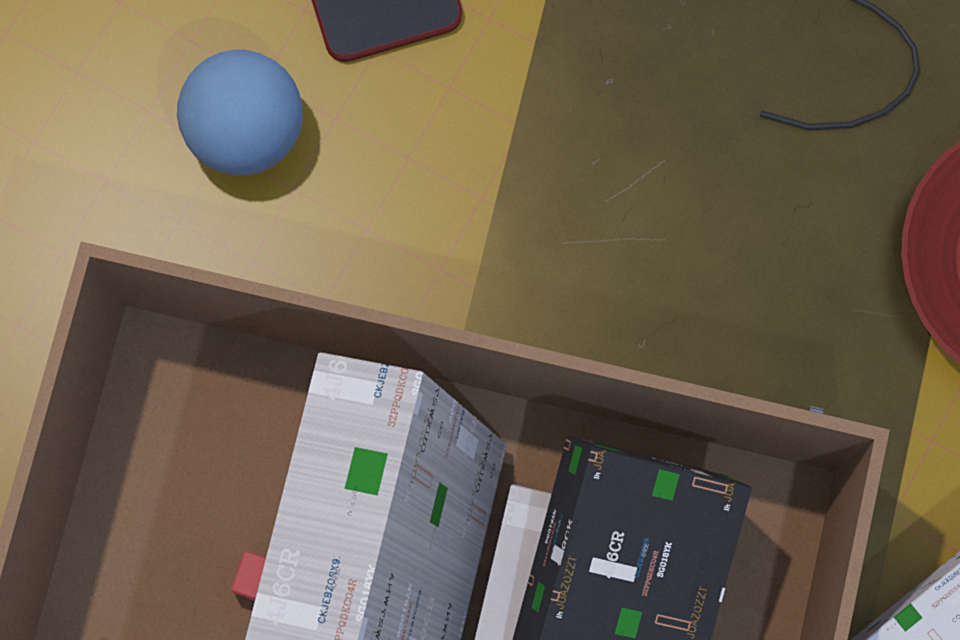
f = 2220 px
the ball at column 239, row 112 camera depth: 4 ft
distance the ball at column 239, row 112 to the point at column 801, row 275: 1 ft
the point at column 823, row 124 distance from viewpoint: 4 ft
depth of the point at column 296, row 333: 4 ft
camera depth of the point at column 826, row 625: 4 ft
the point at column 869, row 98 depth from viewpoint: 4 ft
